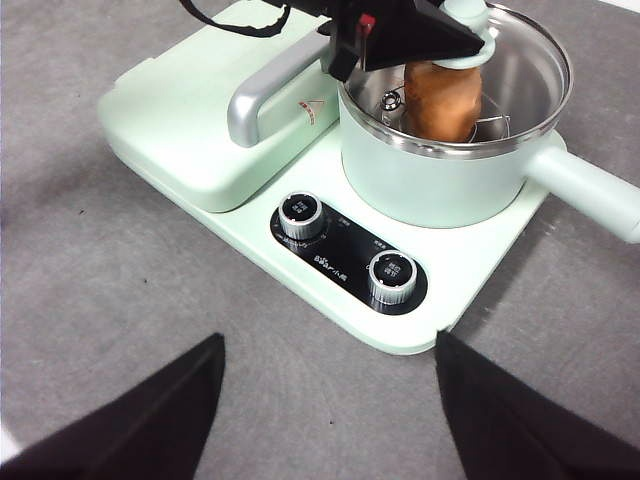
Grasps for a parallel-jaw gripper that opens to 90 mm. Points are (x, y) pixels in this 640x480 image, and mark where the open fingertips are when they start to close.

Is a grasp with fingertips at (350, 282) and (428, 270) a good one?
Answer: Yes

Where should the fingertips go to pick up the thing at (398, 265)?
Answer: [[353, 273], [429, 289]]

